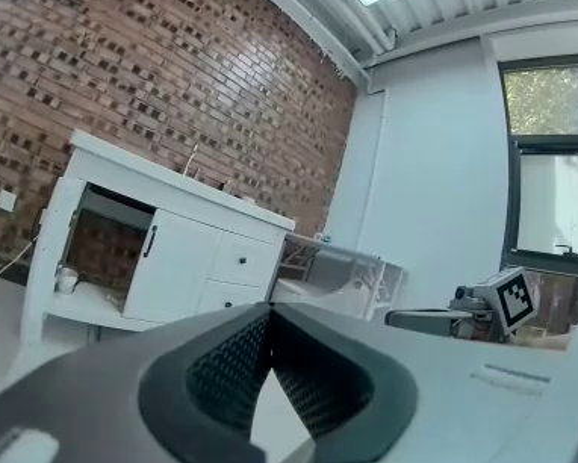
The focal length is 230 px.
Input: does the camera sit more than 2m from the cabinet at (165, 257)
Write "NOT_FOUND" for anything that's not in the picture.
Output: No.
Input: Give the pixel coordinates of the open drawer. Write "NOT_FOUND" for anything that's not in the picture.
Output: NOT_FOUND
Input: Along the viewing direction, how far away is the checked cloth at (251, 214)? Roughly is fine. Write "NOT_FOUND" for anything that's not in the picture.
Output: NOT_FOUND
